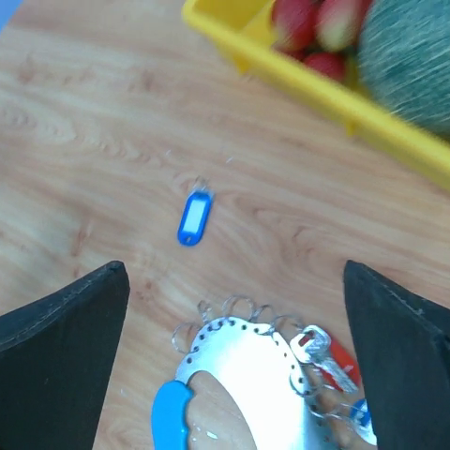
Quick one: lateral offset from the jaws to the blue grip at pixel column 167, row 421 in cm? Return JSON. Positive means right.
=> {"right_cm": -4.5}
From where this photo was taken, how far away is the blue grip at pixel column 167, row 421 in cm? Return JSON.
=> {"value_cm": 29.1}
